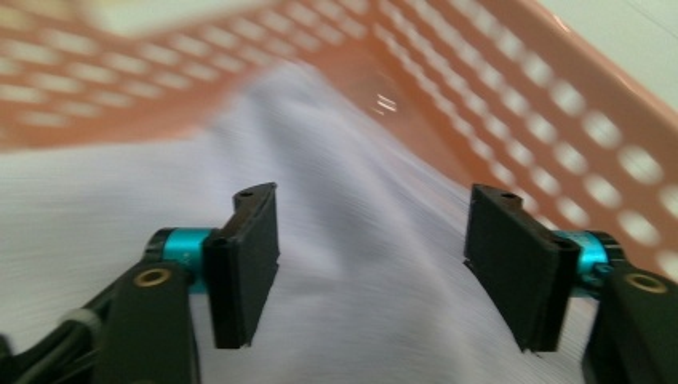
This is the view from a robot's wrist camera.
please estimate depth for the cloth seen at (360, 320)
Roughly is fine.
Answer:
Roughly 17 centimetres
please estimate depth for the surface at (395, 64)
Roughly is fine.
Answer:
Roughly 23 centimetres
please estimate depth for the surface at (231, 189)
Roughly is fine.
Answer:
Roughly 19 centimetres
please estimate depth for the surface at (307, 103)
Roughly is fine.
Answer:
Roughly 21 centimetres
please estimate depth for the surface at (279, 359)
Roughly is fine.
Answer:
Roughly 16 centimetres
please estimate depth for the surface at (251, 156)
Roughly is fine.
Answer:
Roughly 20 centimetres
